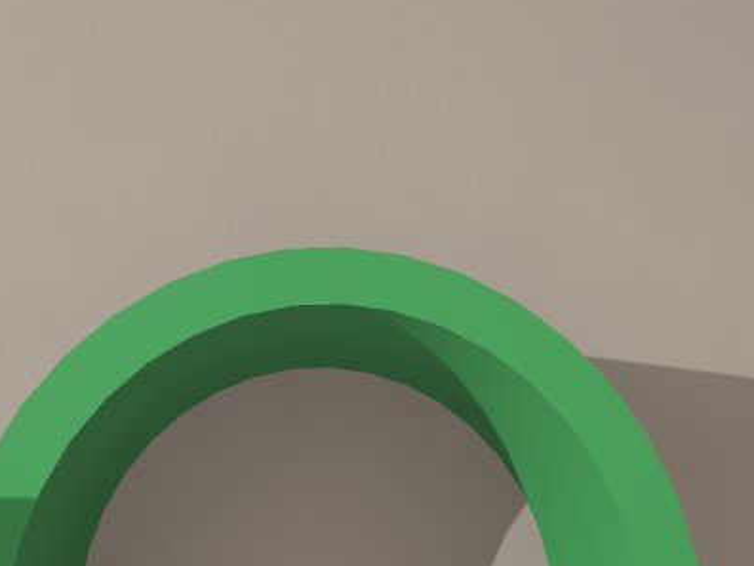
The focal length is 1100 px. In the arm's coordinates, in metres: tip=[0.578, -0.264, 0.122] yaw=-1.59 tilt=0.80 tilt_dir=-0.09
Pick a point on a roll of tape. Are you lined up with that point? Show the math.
Roll of tape: at (337, 324)
Where the gripper would land if lowered vertically: (352, 547)
Offset right in the picture ≈ -0.004 m
Offset up in the picture ≈ 0.029 m
Picture right, in the arm's axes = (cos(yaw), sin(yaw)) = (cos(-1.59), sin(-1.59)) = (-0.019, -1.000)
Picture up, in the arm's axes = (-sin(yaw), cos(yaw)) = (1.000, -0.019)
Move = offset right × picture right + offset up × picture up = -0.004 × (-0.019, -1.000) + 0.029 × (1.000, -0.019) = (0.029, 0.003) m
Goal = tip + move = (0.578, -0.264) + (0.029, 0.003) = (0.607, -0.261) m
Distance to move = √(0.029² + 0.003²) = 0.029 m
Lined up (within 0.02 m)? 0.029 ≥ 0.02, so no
